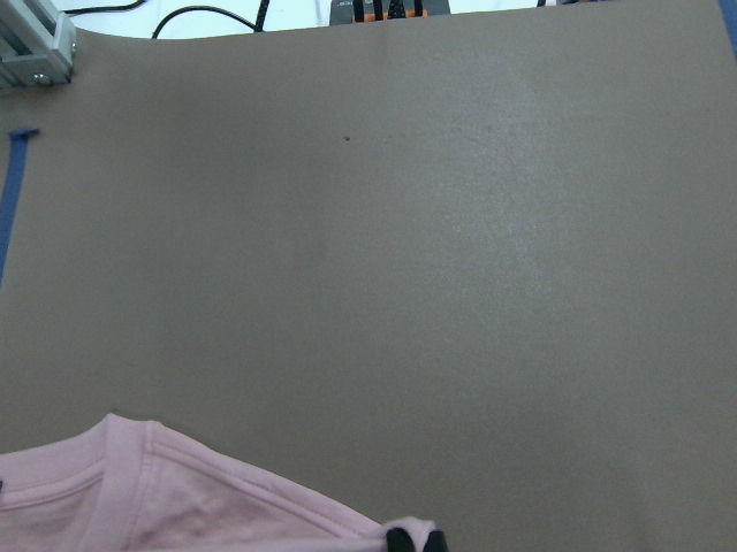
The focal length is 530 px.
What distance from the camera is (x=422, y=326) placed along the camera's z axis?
250mm

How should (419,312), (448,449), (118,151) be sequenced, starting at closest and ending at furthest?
(448,449), (419,312), (118,151)

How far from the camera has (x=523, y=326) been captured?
0.247 metres

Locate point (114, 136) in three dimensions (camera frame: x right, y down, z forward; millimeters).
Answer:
(-143, -77, 298)

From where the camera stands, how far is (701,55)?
0.948 feet

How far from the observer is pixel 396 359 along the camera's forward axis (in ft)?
0.806

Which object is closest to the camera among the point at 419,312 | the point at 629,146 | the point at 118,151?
the point at 419,312

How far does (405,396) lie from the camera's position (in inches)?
9.45

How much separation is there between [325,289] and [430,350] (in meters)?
0.058

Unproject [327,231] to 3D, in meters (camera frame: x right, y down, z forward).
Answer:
(-0.021, -0.022, 0.270)

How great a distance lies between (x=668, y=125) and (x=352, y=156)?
0.542 ft

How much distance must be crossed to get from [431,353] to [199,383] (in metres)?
0.109

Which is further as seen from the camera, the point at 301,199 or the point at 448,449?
the point at 301,199

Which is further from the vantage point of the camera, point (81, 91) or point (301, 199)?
point (81, 91)

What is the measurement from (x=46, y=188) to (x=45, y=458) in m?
0.142

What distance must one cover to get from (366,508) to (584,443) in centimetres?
9.7

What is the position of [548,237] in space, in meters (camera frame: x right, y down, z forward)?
(0.088, -0.018, 0.261)

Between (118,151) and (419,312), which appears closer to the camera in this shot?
(419,312)

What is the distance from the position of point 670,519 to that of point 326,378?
155 mm

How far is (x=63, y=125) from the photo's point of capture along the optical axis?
0.302 meters

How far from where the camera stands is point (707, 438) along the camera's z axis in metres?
0.226

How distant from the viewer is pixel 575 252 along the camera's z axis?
10.14 inches

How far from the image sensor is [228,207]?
0.278 m
